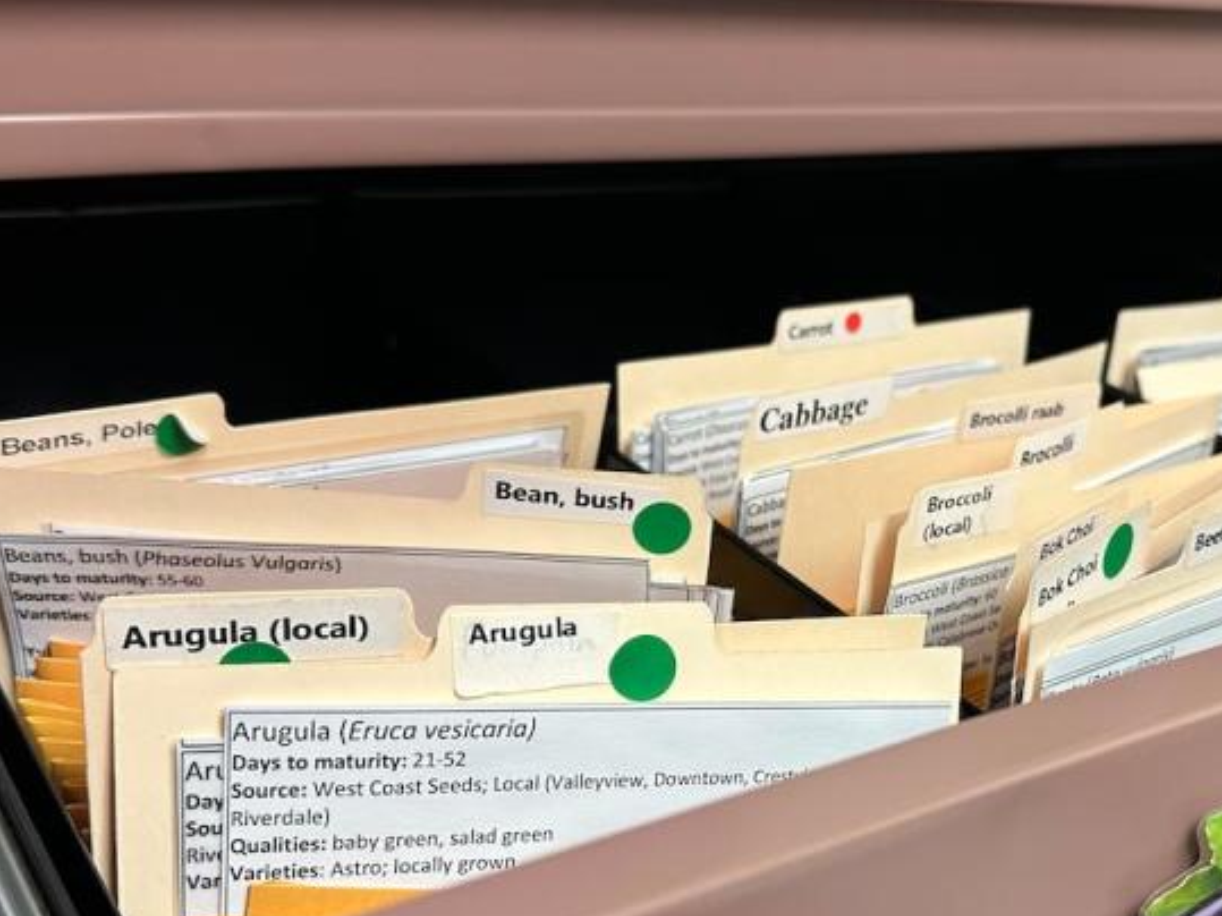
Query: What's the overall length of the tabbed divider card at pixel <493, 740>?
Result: Roughly 5.7 inches.
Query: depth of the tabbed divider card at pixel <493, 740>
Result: 14.5 inches.
